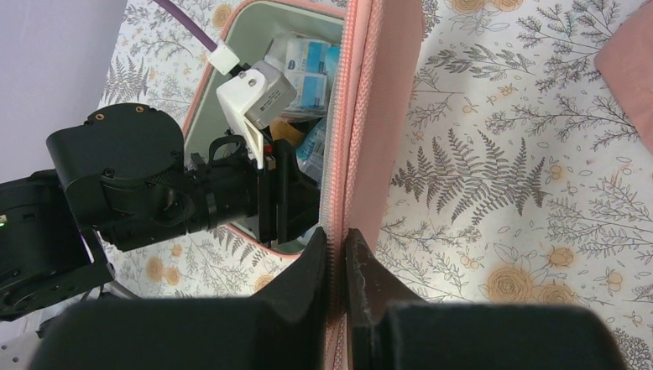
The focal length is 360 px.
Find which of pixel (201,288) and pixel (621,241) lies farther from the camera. pixel (201,288)
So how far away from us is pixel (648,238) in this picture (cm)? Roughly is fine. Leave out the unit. 30
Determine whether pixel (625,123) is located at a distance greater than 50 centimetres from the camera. no
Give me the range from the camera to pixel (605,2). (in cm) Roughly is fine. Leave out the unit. 33
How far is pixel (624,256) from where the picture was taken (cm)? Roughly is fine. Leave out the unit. 31
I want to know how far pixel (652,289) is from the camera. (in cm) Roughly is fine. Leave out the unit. 30
